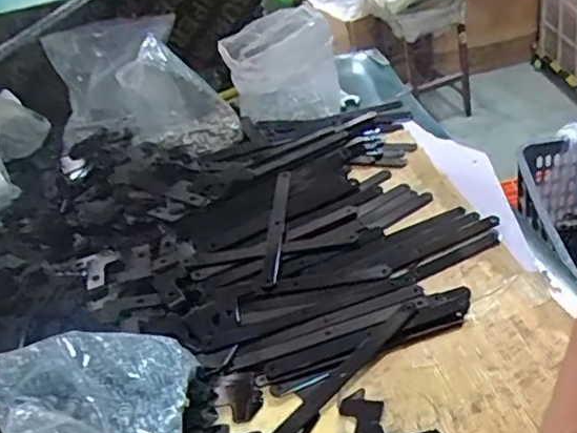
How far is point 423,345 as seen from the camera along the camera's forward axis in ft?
1.86

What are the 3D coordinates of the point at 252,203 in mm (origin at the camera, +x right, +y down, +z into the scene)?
(-42, -16, 787)

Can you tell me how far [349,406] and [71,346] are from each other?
0.24 meters

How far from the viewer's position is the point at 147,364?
56.4 centimetres

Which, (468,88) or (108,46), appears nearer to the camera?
(108,46)

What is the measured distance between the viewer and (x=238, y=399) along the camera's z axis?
57.3 centimetres

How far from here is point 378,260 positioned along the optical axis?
0.68 metres

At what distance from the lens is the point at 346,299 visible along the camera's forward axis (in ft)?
2.10

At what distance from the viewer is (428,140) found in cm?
85.1

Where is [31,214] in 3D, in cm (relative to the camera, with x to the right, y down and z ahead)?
(-32.9, -0.1, 85.9)

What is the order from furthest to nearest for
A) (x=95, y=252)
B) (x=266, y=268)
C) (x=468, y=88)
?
1. (x=468, y=88)
2. (x=95, y=252)
3. (x=266, y=268)

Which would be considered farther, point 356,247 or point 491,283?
point 356,247

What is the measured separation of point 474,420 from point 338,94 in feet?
2.05

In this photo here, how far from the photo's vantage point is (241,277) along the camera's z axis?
2.297 feet

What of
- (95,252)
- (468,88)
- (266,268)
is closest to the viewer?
(266,268)

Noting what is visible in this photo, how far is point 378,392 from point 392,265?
0.566ft

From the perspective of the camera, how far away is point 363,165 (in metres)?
0.83

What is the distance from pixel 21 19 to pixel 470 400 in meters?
0.96

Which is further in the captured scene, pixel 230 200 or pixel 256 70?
pixel 256 70

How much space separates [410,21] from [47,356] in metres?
2.03

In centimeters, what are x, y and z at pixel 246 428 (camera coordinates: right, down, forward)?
(-3.5, 18.3, 54.6)

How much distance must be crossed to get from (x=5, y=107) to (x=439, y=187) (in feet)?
2.15

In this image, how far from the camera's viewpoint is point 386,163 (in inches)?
32.53
